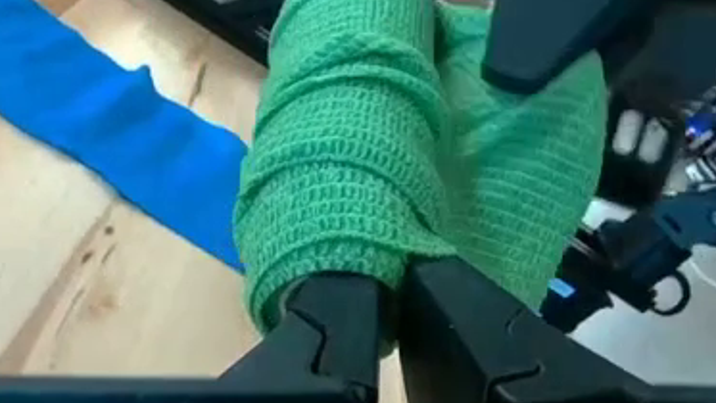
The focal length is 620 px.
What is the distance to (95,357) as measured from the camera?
24.2 cm

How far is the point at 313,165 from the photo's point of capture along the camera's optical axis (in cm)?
9.5

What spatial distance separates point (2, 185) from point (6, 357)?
8.5 centimetres

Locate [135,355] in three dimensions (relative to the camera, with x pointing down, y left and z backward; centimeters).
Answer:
(6.3, 9.1, -25.4)

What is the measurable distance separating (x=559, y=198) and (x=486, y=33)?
1.46 inches

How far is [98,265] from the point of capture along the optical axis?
0.892 ft

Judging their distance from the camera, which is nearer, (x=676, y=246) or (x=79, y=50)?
(x=79, y=50)

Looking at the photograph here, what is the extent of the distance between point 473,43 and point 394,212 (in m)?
0.053

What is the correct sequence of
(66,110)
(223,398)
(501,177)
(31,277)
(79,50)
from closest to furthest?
(223,398), (501,177), (31,277), (66,110), (79,50)

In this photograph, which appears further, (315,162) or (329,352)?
(315,162)

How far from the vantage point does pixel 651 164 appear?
0.205 meters

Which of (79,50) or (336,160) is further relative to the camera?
(79,50)

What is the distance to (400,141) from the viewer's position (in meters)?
0.098

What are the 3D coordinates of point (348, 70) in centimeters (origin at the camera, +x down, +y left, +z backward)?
(-2.2, 0.2, -10.4)

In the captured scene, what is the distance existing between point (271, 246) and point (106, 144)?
10.33 inches

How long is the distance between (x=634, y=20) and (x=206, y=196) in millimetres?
254

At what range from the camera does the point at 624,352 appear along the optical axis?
237.4 centimetres

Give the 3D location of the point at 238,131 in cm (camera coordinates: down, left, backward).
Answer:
(-4.8, 8.2, -41.8)

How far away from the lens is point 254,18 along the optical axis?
1.619 ft

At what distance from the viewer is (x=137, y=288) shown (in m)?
0.277

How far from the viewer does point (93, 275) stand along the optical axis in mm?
267

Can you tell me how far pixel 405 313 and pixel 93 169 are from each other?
0.261 metres

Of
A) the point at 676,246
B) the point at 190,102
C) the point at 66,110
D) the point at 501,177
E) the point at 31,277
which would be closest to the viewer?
the point at 501,177
